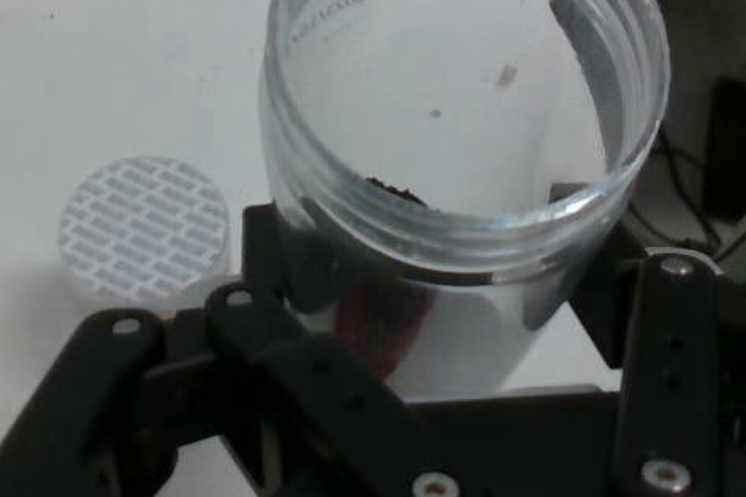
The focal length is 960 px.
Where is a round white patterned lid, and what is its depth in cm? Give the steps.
Position in the image: (146, 220)
Endpoints: (60, 234), (227, 234)
Apparent span = 227 - 60 = 167 px
Physical span: about 6.1 cm
Depth = focal length * physical span / apparent span = 960 * 6.1 / 167 = 35.1 cm
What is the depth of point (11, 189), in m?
0.50
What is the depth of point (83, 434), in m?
0.11
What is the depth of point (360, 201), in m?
0.15
